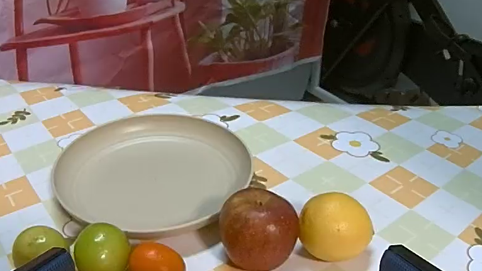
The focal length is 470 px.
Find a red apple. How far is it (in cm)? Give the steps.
Position in the image: (257, 218)
Opposite edges: (220, 229), (298, 229)
Size in the image = 298 - 220 = 78 px
Real size ≈ 6.0 cm
Distance = focal length · real size / size in the image = 470 · 6.0 / 78 = 36.2 cm
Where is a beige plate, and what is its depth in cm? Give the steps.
Position in the image: (155, 176)
Opposite edges: (52, 182), (252, 169)
Size in the image = √((252 - 52)² + (182 - 169)²) = 200 px
Real size ≈ 19.9 cm
Distance = focal length · real size / size in the image = 470 · 19.9 / 200 = 46.8 cm
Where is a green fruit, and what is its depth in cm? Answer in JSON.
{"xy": [99, 246], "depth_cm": 34.6}
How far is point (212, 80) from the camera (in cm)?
132.6
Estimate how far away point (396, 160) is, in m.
0.511
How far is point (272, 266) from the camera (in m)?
0.358
